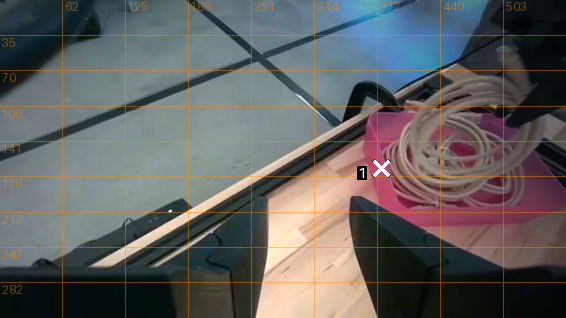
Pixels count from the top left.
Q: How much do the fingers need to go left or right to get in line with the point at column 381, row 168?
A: Maybe 13.4 cm to the right.
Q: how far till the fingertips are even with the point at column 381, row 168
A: Approximately 30.6 cm.
